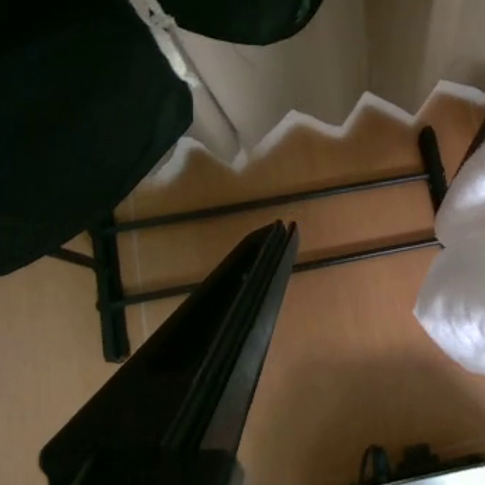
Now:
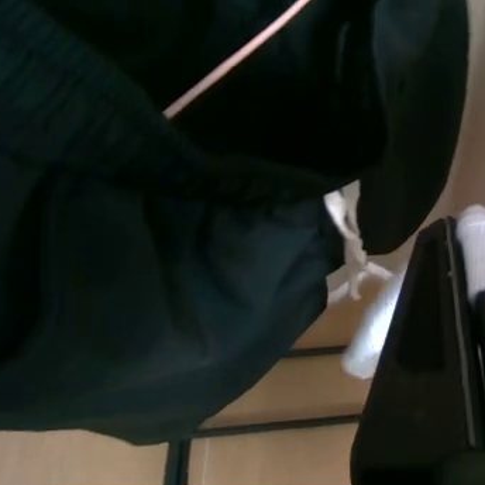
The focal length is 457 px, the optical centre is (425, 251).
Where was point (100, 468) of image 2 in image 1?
[32, 346]
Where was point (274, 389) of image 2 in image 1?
[204, 250]
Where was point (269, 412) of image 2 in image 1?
[204, 272]
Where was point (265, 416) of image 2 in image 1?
[200, 277]
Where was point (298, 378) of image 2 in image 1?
[228, 236]
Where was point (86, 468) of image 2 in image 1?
[17, 348]
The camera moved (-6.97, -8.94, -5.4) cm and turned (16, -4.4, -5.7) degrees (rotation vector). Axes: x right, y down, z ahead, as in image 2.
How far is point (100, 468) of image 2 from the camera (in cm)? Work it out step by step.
In image 1: (32, 346)
Lens distortion: too large to triangulate
Estimated depth ≈ 94.0 cm
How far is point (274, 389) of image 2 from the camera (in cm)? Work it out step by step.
In image 1: (204, 250)
Lens distortion: small
With the camera's turn undone = (204, 250) rotated by (-16, 4.4, 5.7) degrees = (235, 358)
Parallax in x = 235 - 274 = -39 px
Pixels from centre = 235 - 425 = -190 px
Depth = (focal length × move right - pixels from centre × move ahead) / parallax = (457 × (-6.97) - (-190) × (-5.4)) / (-39) = (-3185.29 - 1026) / (-39) = -4211.29 / (-39) = 108.0 cm
